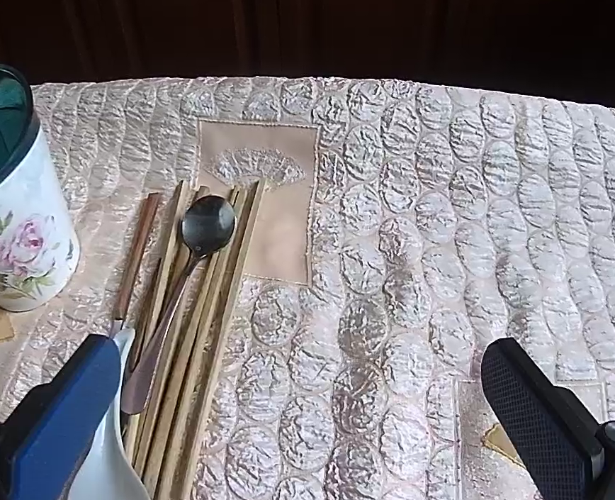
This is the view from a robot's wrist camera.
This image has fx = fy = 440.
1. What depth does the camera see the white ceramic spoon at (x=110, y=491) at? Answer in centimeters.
19.4
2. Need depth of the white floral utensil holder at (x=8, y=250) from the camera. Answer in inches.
9.0
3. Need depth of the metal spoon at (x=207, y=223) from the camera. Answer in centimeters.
29.1
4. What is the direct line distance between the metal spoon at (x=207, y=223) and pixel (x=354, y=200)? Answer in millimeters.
110
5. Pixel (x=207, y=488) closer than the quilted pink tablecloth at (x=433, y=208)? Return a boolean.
true
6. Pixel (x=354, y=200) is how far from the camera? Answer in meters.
0.325
